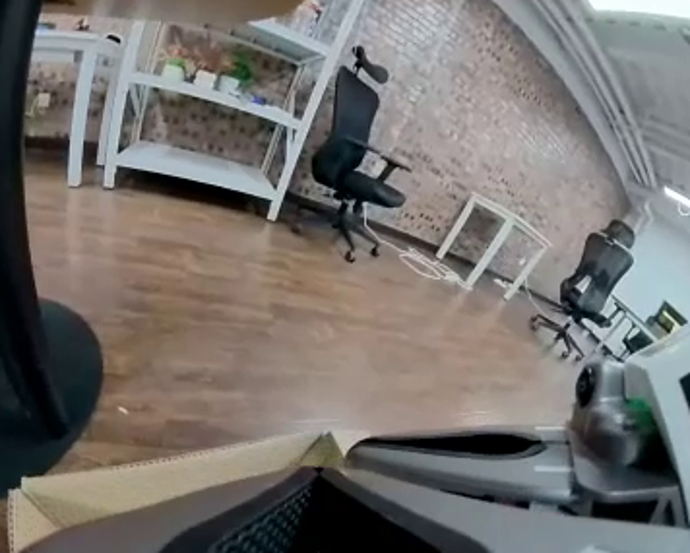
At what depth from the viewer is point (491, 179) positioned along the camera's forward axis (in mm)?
2898

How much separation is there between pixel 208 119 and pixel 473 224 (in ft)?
9.061

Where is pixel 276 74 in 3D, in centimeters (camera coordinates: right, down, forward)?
(-44.4, -143.5, 185.2)

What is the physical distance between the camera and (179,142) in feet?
6.068

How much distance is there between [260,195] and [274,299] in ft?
2.886

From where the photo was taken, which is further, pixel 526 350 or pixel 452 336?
pixel 526 350

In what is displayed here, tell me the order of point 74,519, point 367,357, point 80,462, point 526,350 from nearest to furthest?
point 74,519
point 80,462
point 367,357
point 526,350

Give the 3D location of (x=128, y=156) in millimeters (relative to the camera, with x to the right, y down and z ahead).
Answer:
(-1136, -695, 1301)

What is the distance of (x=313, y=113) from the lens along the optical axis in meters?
1.528

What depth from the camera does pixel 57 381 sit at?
405mm

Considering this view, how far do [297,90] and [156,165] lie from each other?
115.2 cm

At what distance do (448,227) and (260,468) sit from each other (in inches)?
120.18

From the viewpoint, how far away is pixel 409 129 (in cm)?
237.9

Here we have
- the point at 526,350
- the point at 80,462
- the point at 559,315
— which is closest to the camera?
the point at 80,462

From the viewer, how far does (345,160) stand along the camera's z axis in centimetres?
162.7

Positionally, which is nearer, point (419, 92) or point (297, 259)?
point (297, 259)

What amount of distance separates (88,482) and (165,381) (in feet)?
1.274

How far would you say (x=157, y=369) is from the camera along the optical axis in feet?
1.861

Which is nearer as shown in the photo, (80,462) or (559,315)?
(80,462)

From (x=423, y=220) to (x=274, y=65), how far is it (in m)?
1.884

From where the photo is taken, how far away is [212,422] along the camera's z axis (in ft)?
1.722

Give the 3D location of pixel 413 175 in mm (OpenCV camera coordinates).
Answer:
(625, -917, 2617)

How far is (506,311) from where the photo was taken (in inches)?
102.33
